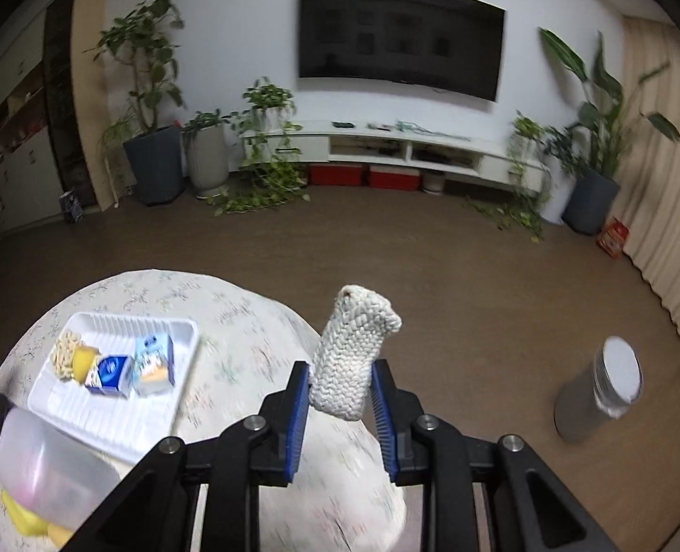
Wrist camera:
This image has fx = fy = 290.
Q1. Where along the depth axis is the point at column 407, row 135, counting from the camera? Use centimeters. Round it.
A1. 157 cm

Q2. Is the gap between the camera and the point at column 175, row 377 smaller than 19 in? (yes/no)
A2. Yes

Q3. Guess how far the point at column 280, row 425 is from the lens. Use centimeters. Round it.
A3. 7 cm

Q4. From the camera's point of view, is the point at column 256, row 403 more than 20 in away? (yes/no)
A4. No

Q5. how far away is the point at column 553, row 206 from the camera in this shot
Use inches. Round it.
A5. 66 in

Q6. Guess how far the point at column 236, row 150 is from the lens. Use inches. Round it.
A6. 69 in

